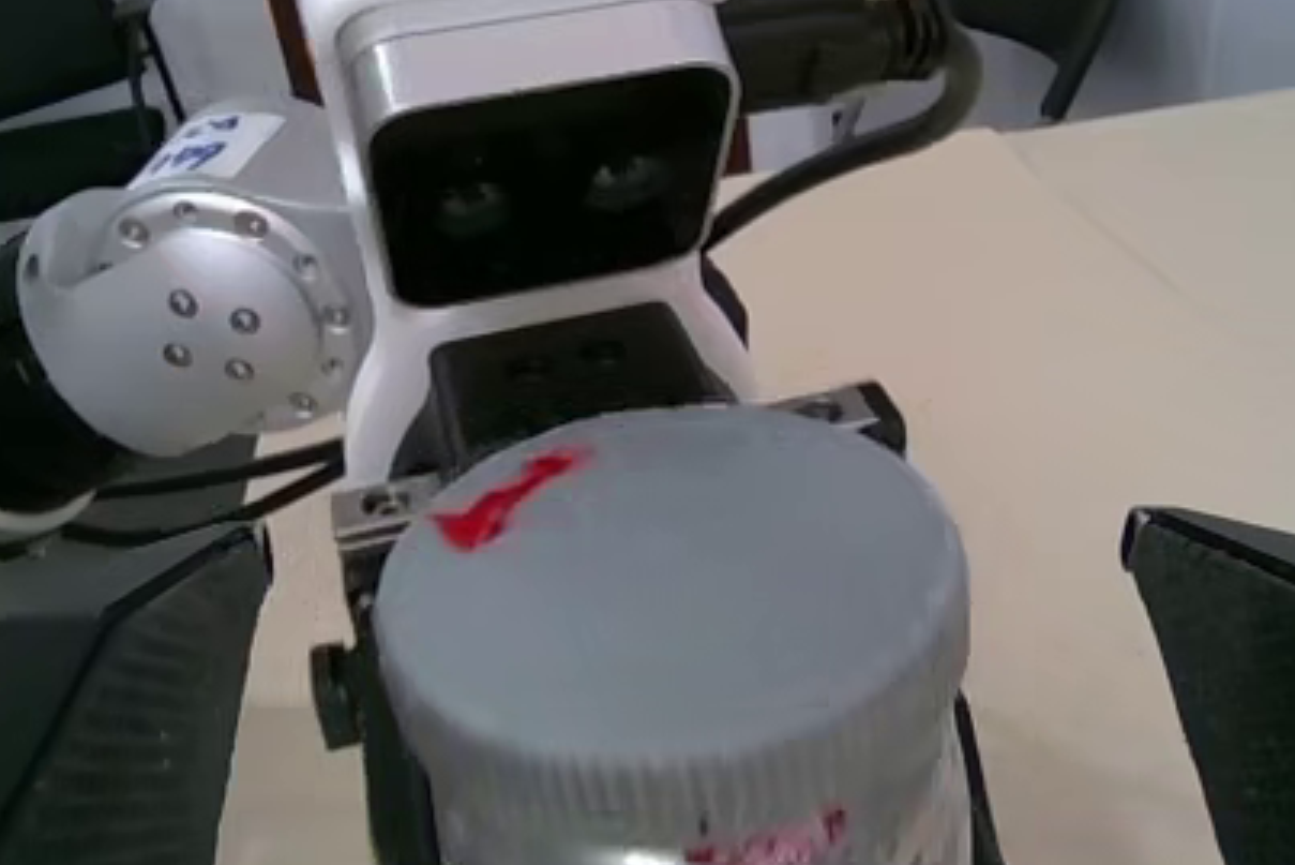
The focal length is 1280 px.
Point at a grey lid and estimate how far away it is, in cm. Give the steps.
Pixel: (705, 641)
Endpoints: (377, 627), (965, 627)
Size in the image = 965 - 377 = 588 px
True size: about 4.3 cm
Distance from the camera = focal length * true size / size in the image = 1280 * 4.3 / 588 = 9.4 cm
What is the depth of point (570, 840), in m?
0.086
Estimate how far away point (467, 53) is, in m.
0.127
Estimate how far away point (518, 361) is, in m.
0.165
